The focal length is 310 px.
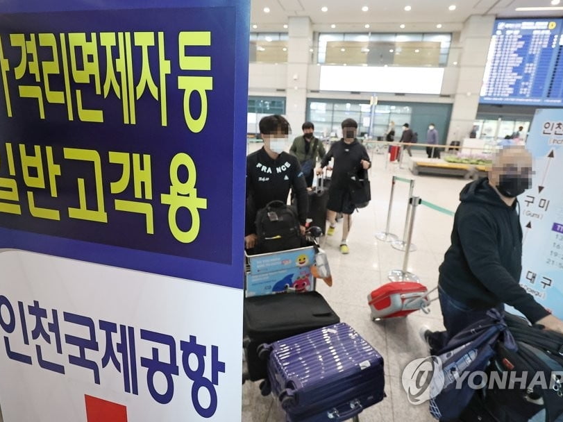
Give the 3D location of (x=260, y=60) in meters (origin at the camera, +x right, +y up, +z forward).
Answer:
(-0.94, 7.20, 15.21)

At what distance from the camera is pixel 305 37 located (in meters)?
13.1

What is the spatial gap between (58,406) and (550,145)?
9.94 feet

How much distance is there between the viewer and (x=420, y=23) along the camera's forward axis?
1221 cm

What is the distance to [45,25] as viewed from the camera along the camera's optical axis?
0.67 m

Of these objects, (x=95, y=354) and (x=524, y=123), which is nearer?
(x=95, y=354)

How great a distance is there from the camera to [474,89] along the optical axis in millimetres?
11695

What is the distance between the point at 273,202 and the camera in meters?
2.21

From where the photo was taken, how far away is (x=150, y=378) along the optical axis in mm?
800

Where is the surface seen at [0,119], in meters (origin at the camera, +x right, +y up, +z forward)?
(-0.64, 0.21, 0.77)

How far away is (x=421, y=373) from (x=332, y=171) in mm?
2357

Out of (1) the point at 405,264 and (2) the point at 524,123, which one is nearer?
(1) the point at 405,264

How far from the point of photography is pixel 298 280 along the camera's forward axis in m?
2.10

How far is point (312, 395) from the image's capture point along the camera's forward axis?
131cm

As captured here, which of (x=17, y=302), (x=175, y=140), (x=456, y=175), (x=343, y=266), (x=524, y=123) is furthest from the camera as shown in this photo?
(x=524, y=123)

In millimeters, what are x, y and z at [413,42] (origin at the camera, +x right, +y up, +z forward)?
(5708, 7250, 13140)

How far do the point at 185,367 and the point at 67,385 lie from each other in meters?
0.41

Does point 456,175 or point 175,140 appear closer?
point 175,140

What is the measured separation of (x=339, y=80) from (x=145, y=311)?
47.9 ft

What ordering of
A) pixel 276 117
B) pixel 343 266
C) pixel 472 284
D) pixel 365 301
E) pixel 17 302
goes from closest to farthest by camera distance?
pixel 17 302
pixel 472 284
pixel 276 117
pixel 365 301
pixel 343 266

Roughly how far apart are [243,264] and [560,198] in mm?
2589

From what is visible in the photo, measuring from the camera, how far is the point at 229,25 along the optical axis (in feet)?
1.78

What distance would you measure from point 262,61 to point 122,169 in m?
16.1
